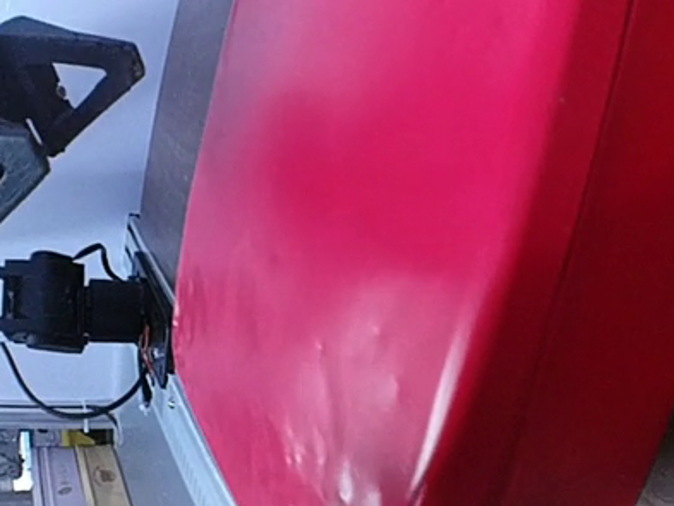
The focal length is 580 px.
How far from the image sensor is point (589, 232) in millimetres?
82

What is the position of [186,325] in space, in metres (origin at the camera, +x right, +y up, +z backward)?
(-0.058, -0.027, -0.217)

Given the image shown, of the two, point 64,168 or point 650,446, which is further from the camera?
point 64,168

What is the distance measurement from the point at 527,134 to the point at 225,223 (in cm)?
12.3

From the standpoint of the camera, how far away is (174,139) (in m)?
0.548

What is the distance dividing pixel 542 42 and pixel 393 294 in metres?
0.047

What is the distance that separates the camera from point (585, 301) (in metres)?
0.086

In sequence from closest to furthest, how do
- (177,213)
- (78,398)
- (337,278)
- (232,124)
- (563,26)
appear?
(563,26), (337,278), (232,124), (177,213), (78,398)

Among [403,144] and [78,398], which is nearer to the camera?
[403,144]

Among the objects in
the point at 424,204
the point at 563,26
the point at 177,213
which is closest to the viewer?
the point at 563,26

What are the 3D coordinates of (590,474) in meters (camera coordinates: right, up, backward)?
(0.049, -0.044, -0.102)

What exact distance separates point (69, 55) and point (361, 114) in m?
0.162

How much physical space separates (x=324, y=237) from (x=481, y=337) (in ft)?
0.159

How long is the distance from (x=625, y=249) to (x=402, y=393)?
0.143 feet

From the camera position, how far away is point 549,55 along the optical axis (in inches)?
2.87

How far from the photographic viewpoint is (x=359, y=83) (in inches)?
4.53

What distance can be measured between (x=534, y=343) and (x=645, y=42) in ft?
0.164

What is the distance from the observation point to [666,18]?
7.7 cm

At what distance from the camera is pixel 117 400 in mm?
727

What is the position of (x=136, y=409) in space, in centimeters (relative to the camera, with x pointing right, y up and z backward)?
(-24.0, -18.3, -64.7)

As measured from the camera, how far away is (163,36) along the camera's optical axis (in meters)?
0.663

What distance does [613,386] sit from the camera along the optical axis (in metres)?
0.096

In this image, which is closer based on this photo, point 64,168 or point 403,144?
point 403,144
